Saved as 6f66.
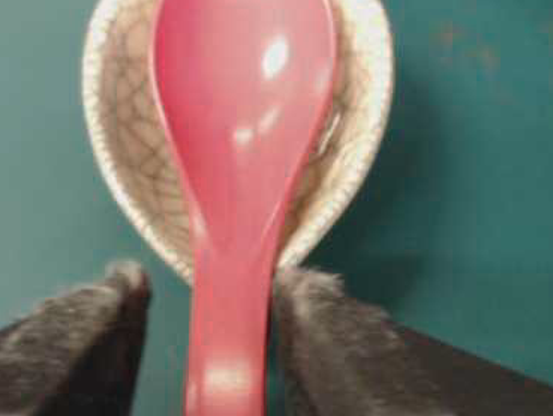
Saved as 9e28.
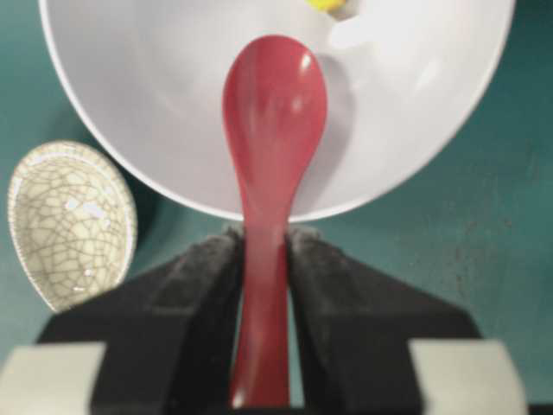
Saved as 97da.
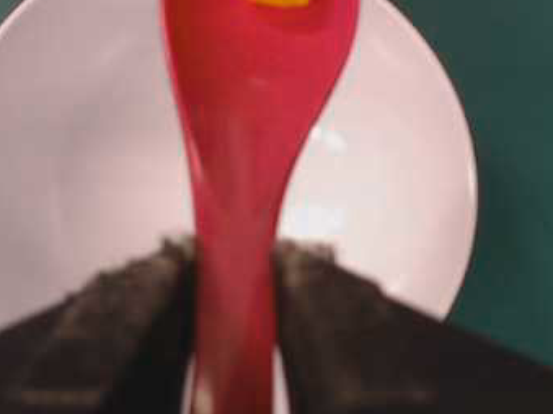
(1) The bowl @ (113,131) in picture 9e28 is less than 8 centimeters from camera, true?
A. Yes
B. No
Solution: B
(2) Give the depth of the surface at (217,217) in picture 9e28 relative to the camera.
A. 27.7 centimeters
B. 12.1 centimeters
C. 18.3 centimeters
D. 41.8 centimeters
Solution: A
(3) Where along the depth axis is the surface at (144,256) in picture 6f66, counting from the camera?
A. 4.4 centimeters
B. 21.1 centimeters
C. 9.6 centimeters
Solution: B
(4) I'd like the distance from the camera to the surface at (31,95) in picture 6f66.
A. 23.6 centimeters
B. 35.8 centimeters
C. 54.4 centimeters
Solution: A
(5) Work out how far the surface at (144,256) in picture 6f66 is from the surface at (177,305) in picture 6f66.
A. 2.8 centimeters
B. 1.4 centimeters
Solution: B
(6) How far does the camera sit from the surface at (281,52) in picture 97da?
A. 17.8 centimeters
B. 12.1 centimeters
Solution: A
